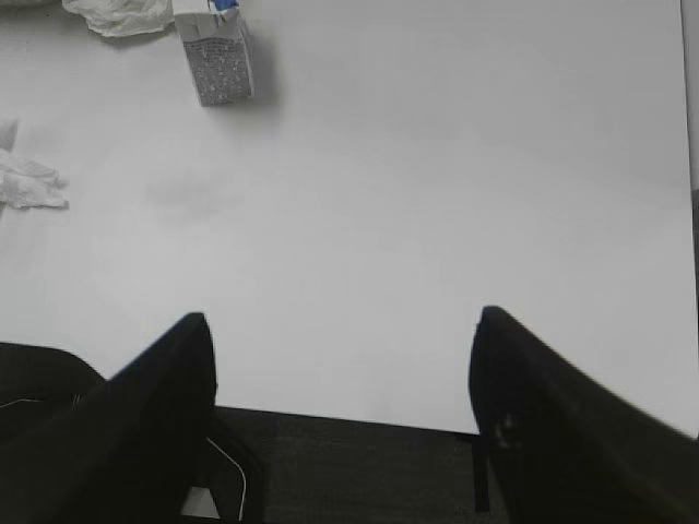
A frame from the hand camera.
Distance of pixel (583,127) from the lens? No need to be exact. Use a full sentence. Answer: From the viewpoint of this photo, pixel (583,127) is 42 cm away.
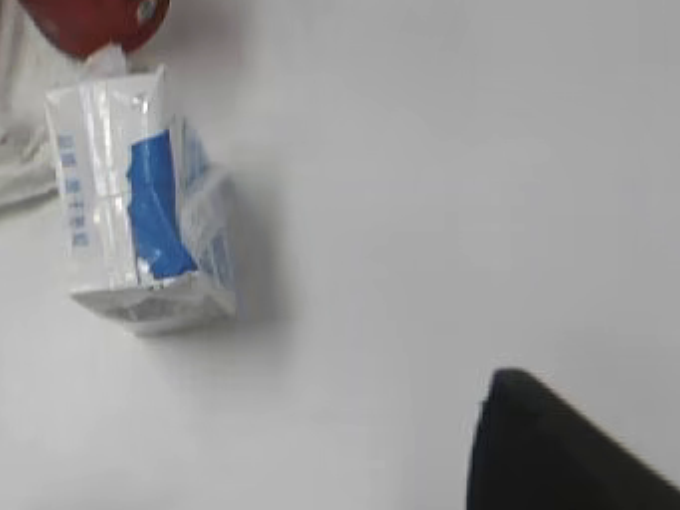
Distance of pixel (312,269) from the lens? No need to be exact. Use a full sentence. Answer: From the viewpoint of this photo, pixel (312,269) is 36 cm away.
